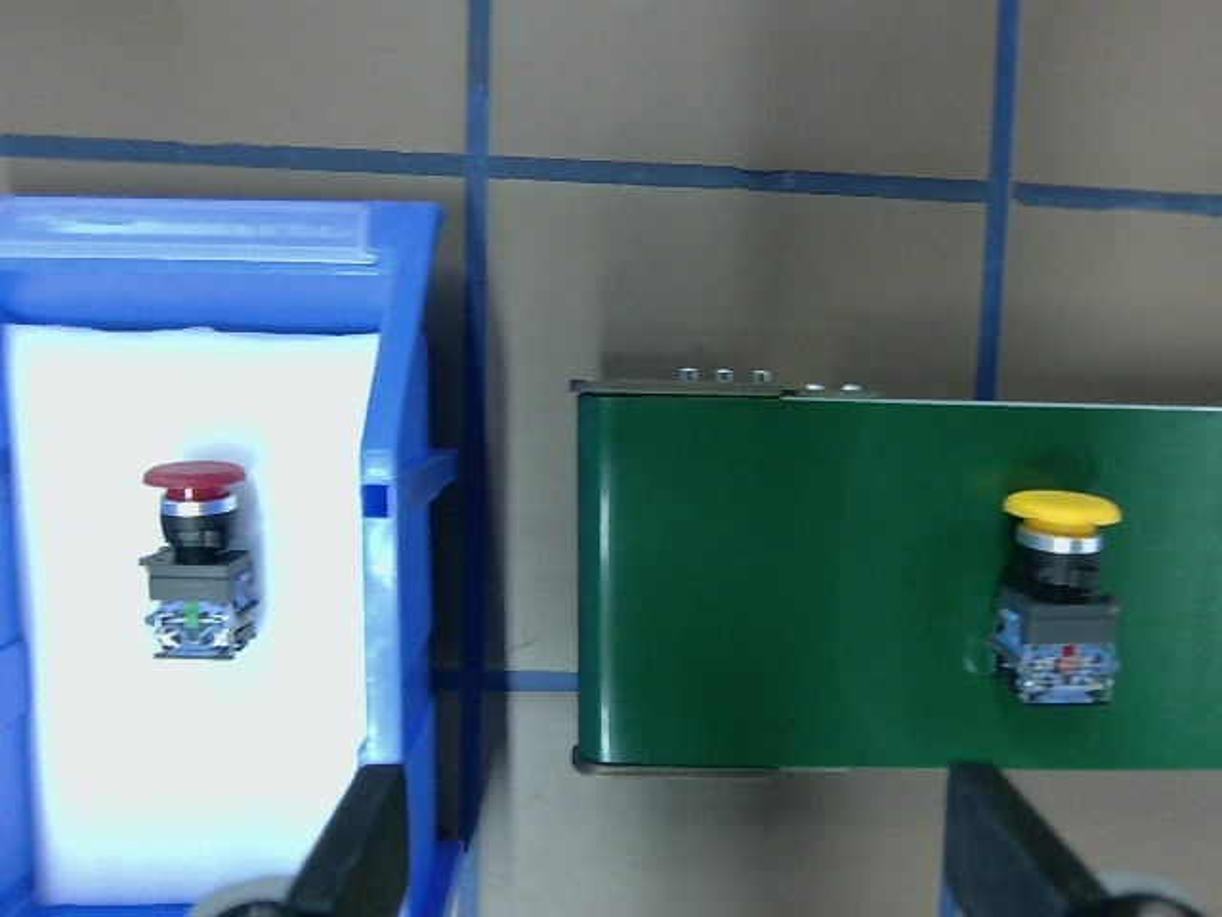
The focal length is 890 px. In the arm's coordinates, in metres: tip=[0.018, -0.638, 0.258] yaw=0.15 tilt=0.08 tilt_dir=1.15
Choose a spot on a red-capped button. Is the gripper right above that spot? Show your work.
Red-capped button: at (201, 482)
Spot straight below the gripper: (631, 583)
Offset right in the picture ≈ -0.169 m
Offset up in the picture ≈ 0.044 m
Picture right, in the arm's axes = (cos(yaw), sin(yaw)) = (cos(0.15), sin(0.15)) = (0.989, 0.149)
Picture up, in the arm's axes = (-sin(yaw), cos(yaw)) = (-0.149, 0.989)
Move = offset right · picture right + offset up · picture up = -0.169 · (0.989, 0.149) + 0.044 · (-0.149, 0.989) = (-0.174, 0.018) m
Goal = tip + move = (0.018, -0.638) + (-0.174, 0.018) = (-0.156, -0.620) m
Length of the move = √((-0.174)² + 0.018²) = 0.175 m
Lined up (within 0.02 m)? 0.175 ≥ 0.02, so no
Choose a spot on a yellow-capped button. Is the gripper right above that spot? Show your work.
Yellow-capped button: at (1045, 511)
Spot straight below the gripper: (631, 583)
Offset right in the picture ≈ 0.160 m
Offset up in the picture ≈ 0.026 m
Picture right, in the arm's axes = (cos(yaw), sin(yaw)) = (cos(0.15), sin(0.15)) = (0.989, 0.149)
Picture up, in the arm's axes = (-sin(yaw), cos(yaw)) = (-0.149, 0.989)
Move = offset right · picture right + offset up · picture up = 0.160 · (0.989, 0.149) + 0.026 · (-0.149, 0.989) = (0.154, 0.050) m
Goal = tip + move = (0.018, -0.638) + (0.154, 0.050) = (0.172, -0.588) m
Length of the move = √(0.154² + 0.050²) = 0.162 m
Lined up (within 0.02 m)? 0.162 ≥ 0.02, so no
